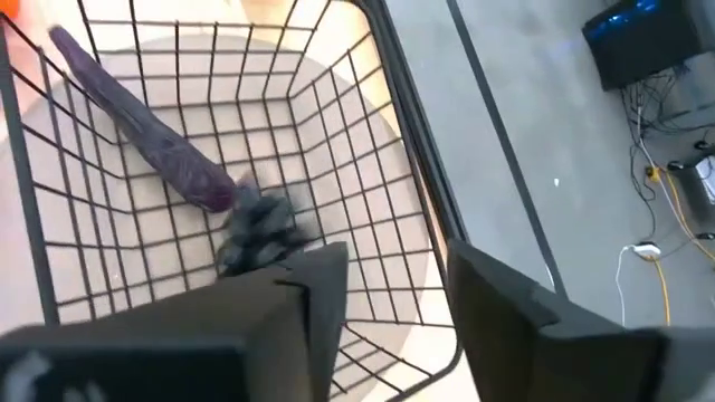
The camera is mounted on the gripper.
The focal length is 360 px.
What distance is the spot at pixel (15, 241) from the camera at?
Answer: It's 24 cm away.
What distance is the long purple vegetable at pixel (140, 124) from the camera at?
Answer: It's 26 cm away.
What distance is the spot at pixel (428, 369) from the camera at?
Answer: It's 34 cm away.
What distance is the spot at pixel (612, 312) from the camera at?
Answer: It's 171 cm away.
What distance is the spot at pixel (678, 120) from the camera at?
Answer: It's 217 cm away.
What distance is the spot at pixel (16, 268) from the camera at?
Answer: It's 24 cm away.
